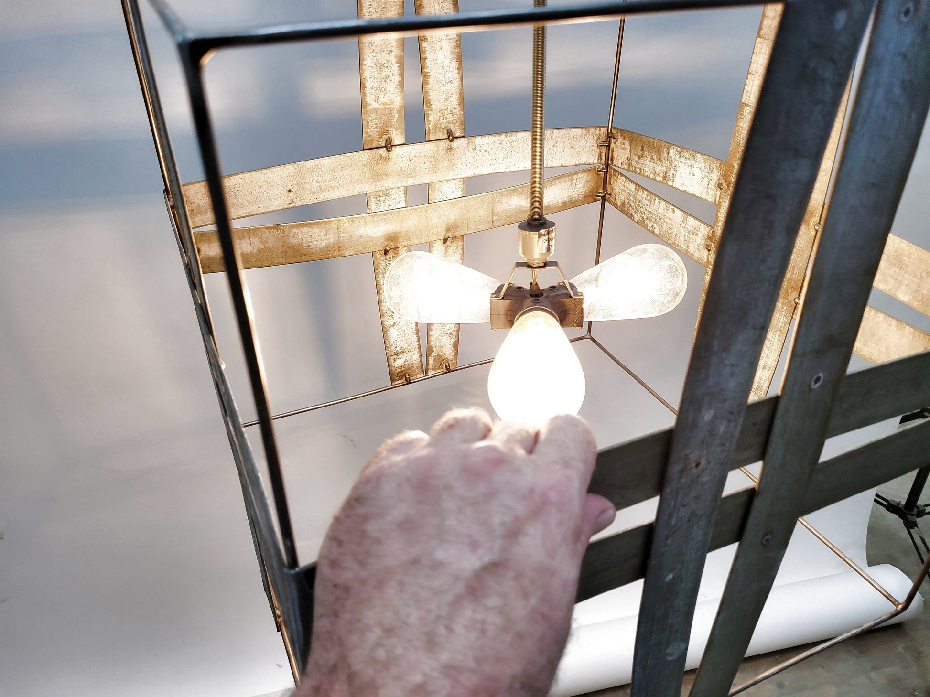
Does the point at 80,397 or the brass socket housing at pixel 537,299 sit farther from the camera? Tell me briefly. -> The point at 80,397.
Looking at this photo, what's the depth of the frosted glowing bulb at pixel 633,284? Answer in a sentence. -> It's roughly 674mm from the lens.
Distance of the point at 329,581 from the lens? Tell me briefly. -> About 387mm.
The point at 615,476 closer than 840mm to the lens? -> Yes
